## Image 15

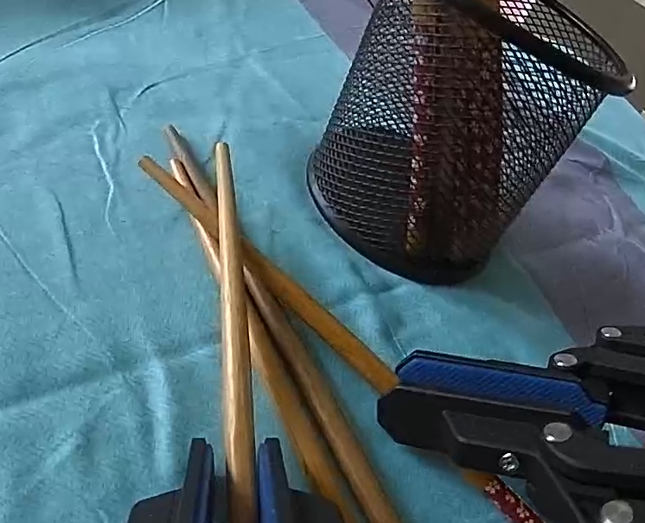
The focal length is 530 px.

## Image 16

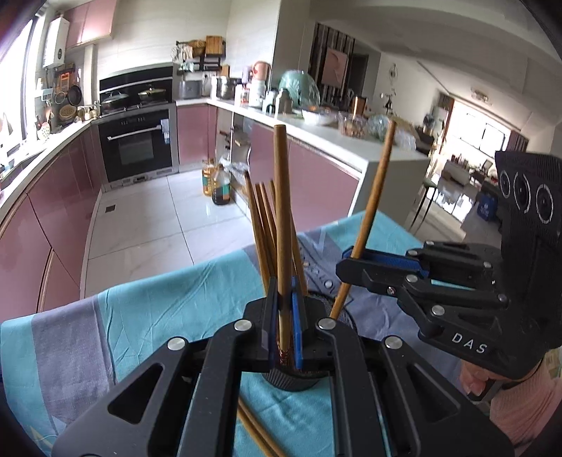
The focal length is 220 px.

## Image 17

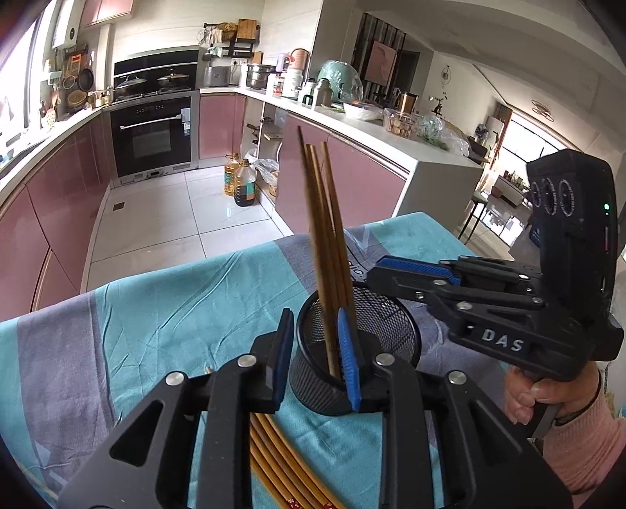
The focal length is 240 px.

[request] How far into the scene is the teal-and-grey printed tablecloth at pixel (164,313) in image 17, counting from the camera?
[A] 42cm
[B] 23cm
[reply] B
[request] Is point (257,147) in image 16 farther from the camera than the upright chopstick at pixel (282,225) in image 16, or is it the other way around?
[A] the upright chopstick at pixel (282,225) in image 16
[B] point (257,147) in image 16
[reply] B
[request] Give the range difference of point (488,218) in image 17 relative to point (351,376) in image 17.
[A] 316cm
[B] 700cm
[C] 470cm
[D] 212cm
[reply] A
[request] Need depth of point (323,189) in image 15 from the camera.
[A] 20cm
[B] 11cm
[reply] A
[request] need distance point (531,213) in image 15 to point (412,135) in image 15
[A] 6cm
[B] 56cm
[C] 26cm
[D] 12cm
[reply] D
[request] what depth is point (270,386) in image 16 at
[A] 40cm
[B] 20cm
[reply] B
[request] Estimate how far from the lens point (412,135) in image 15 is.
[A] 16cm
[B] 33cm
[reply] A
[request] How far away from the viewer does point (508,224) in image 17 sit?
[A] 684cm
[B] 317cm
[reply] B
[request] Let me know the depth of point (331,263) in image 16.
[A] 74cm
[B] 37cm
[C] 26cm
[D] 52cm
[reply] B
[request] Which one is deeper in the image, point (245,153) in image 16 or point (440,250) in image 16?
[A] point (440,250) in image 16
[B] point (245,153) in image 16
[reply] B
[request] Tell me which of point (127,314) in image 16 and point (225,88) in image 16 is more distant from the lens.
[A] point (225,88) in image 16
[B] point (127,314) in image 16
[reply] A
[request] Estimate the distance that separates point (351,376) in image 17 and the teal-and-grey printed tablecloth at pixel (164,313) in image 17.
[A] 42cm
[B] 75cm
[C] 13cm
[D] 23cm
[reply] D
